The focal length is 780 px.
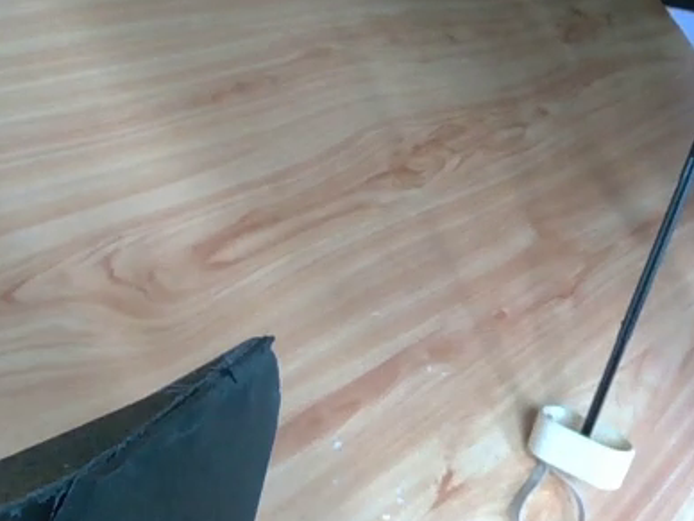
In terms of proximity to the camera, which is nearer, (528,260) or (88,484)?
(88,484)

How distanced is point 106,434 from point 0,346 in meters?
0.250

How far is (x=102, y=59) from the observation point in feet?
1.352

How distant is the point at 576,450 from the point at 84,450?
34.6 cm

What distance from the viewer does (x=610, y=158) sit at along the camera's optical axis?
562 mm

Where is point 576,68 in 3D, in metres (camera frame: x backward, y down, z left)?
(-0.595, -0.153, -0.183)

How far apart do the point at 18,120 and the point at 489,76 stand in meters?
0.302

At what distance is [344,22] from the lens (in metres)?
0.501

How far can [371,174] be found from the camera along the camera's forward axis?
453mm

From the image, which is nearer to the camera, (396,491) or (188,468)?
(188,468)

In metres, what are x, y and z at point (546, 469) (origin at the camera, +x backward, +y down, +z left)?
(-0.409, 0.114, -0.109)

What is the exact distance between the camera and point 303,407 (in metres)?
0.371

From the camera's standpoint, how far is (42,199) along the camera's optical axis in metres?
0.366

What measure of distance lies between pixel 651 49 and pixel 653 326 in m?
0.295

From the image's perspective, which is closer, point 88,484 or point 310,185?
point 88,484

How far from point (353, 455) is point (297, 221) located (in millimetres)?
125

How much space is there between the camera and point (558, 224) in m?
0.504

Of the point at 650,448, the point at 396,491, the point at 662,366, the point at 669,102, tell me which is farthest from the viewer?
the point at 669,102

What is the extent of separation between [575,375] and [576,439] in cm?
6.1

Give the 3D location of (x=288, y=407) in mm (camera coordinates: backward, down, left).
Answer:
(-369, 68, 25)

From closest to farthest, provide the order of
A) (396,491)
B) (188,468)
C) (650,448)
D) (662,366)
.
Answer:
(188,468), (396,491), (650,448), (662,366)

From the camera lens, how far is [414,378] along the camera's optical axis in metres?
0.403

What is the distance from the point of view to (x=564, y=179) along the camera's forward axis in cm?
52.8
